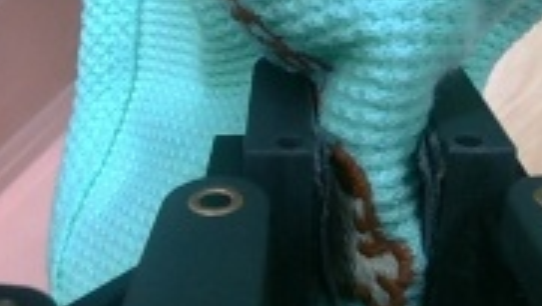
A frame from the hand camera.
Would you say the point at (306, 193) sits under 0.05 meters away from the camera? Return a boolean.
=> false
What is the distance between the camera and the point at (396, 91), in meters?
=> 0.08 meters
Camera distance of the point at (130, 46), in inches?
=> 6 inches
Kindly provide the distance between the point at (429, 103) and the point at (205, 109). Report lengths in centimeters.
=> 6 centimeters
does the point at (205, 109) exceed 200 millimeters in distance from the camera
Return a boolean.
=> false
